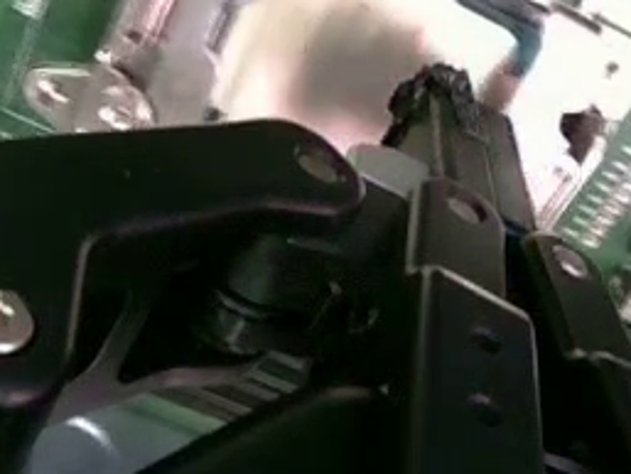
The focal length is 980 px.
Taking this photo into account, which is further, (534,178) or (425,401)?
(534,178)

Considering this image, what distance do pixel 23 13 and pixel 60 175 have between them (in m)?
0.086

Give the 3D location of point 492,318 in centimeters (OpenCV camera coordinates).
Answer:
(1.8, 0.8, 9.9)

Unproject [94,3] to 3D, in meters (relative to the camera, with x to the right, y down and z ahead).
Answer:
(-0.037, -0.040, 0.166)

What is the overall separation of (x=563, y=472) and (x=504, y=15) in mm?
86

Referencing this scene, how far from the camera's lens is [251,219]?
0.105 m

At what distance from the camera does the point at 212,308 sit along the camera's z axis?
11.3cm

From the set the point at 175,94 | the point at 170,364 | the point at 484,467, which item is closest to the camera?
the point at 484,467

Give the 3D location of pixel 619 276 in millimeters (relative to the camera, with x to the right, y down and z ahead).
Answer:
(60, 8, 187)

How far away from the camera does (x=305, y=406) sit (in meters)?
0.087

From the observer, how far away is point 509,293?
12.4cm

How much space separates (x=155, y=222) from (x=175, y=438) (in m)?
0.133

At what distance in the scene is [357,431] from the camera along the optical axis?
0.087m

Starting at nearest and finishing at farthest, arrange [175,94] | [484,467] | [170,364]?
[484,467] → [170,364] → [175,94]

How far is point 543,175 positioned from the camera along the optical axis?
18.0 centimetres

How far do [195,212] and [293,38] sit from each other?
2.65 inches

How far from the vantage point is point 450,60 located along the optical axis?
0.158 m

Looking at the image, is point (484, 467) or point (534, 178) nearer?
point (484, 467)

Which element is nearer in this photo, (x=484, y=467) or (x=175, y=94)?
(x=484, y=467)

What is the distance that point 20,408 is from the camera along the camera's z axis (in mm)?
72

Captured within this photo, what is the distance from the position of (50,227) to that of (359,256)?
1.59 inches

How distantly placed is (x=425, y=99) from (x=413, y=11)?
1.4 centimetres

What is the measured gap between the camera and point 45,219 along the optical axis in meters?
0.087
